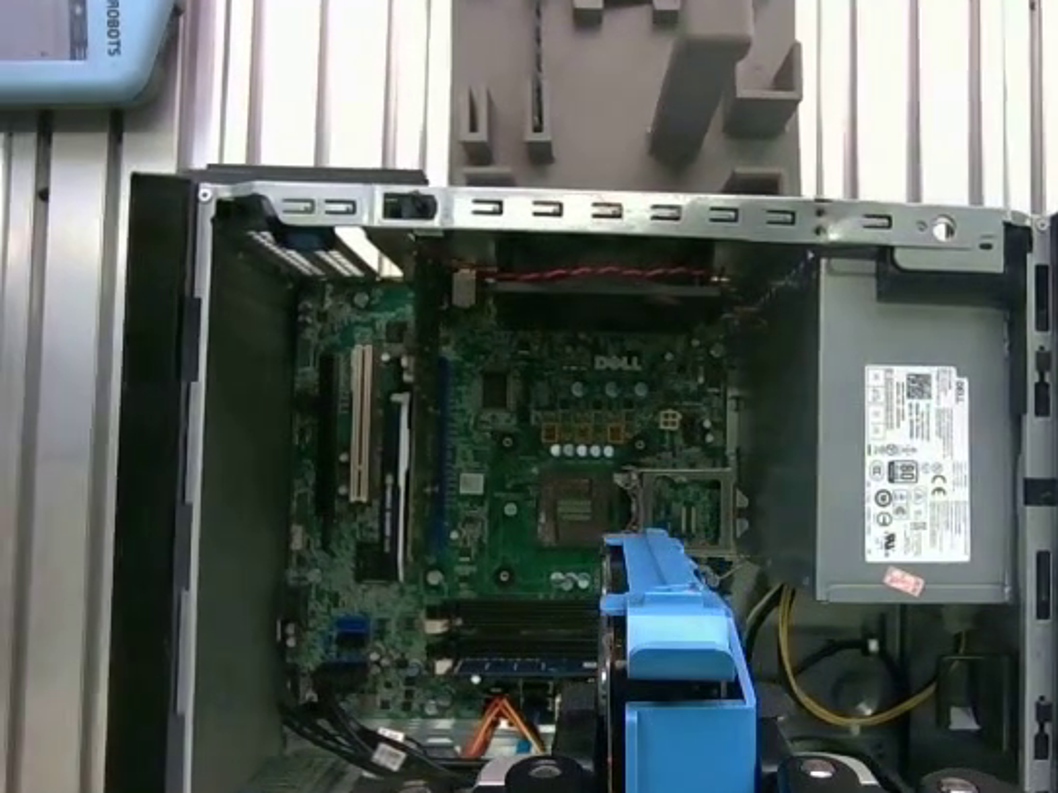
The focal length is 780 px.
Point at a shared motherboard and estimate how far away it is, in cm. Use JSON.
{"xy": [472, 451], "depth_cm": 43.4}
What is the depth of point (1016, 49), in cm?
48.5
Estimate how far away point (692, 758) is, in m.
0.122
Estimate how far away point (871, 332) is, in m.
0.306
